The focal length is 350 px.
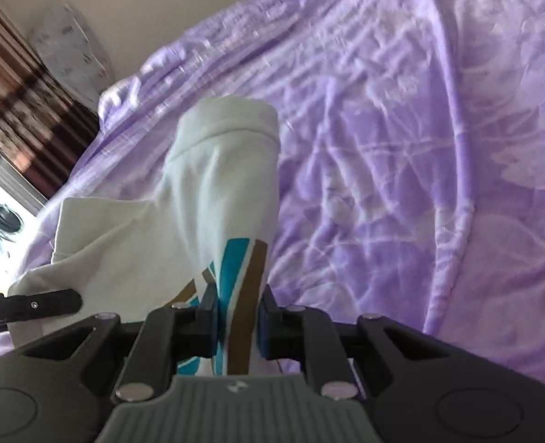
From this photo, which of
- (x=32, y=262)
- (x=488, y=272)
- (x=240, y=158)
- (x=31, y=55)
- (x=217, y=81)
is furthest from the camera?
(x=31, y=55)

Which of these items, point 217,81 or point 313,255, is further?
point 217,81

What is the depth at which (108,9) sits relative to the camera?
1511mm

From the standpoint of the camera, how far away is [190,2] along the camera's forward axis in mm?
1534

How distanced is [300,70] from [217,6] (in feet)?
4.729

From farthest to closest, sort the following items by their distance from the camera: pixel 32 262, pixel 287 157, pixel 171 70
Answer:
pixel 171 70, pixel 32 262, pixel 287 157

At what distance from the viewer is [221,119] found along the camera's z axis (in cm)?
15.3

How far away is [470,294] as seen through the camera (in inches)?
7.81

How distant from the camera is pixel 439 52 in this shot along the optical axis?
1.086 ft

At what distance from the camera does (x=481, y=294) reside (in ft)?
0.639

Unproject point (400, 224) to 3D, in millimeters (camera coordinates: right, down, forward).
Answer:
(100, 3, 258)

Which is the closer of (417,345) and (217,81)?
(417,345)

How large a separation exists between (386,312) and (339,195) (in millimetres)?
123

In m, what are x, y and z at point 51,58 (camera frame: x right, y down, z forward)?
(-1.206, -0.902, 1.483)

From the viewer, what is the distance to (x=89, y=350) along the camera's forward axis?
0.066 m

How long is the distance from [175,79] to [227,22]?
30.7 cm

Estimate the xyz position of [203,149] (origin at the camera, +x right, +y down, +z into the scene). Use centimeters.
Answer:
(-3.1, -3.2, 15.0)

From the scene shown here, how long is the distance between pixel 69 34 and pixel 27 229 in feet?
4.099

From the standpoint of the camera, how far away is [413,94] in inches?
12.75

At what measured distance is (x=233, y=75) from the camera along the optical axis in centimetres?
58.6

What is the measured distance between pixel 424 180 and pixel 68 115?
193.0 cm

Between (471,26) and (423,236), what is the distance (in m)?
0.295

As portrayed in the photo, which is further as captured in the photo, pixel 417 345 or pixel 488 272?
pixel 488 272
